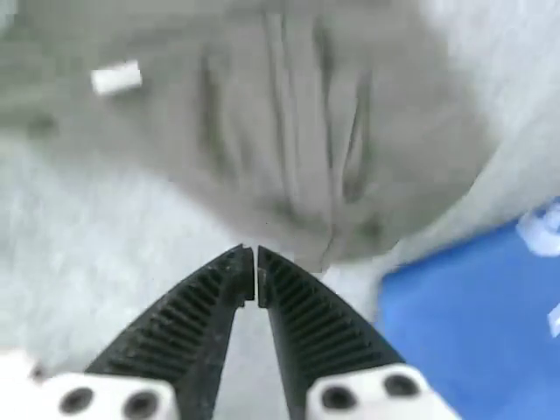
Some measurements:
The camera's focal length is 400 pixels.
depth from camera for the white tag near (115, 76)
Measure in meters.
~0.176 meters
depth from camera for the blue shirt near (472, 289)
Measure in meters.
~0.199 meters
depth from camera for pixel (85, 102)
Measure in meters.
~0.180 meters
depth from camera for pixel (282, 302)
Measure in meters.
~0.109 meters
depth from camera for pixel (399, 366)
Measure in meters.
~0.082 meters
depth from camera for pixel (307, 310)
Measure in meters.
~0.104 meters
